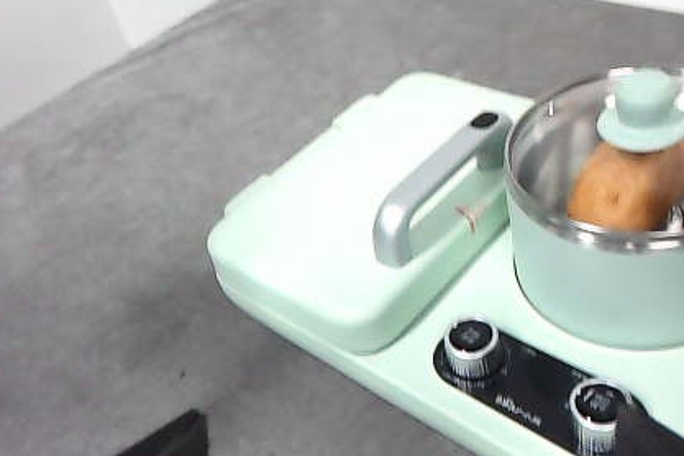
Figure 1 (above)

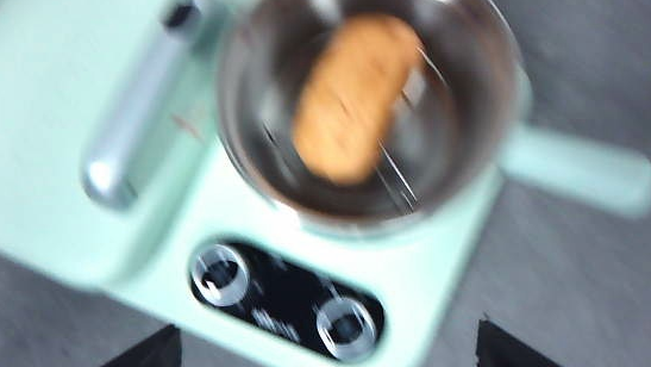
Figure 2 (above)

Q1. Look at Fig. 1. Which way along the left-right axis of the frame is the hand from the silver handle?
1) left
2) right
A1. 1

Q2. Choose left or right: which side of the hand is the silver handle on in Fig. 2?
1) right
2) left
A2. 2

